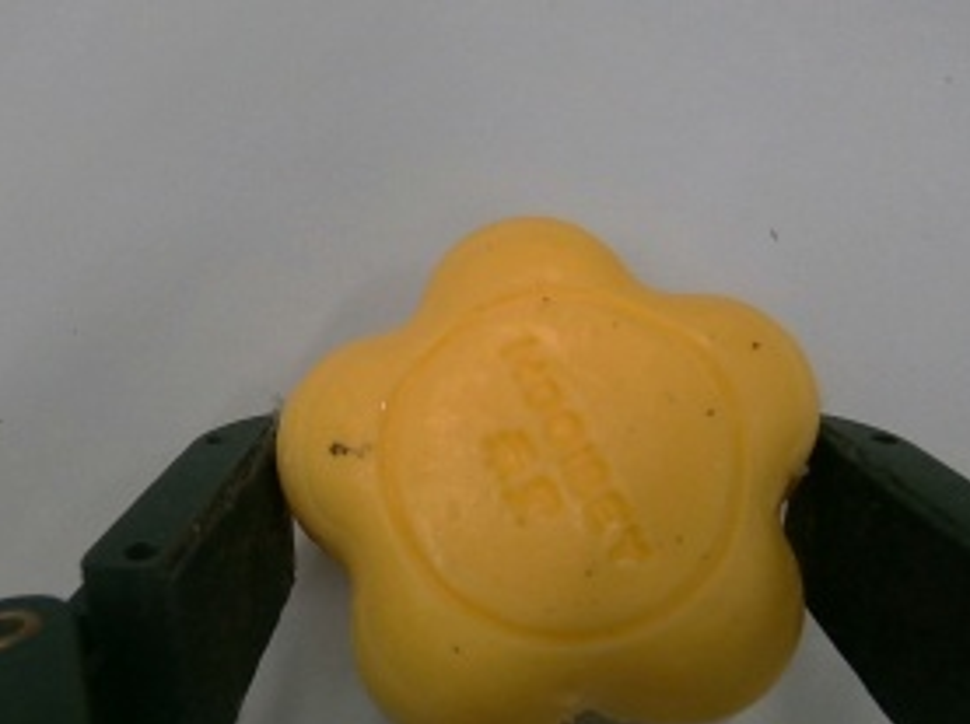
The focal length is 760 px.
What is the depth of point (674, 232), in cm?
12.9
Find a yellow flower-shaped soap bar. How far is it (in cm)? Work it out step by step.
Location: (544, 445)
Edges: (299, 519), (811, 438)
Apparent size = sqrt((811 - 299)**2 + (519 - 438)**2) = 518 px
Physical size ~ 5.4 cm
Depth = focal length * physical size / apparent size = 760 * 5.4 / 518 = 7.9 cm
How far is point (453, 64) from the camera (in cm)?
13.7
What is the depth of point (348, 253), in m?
0.13
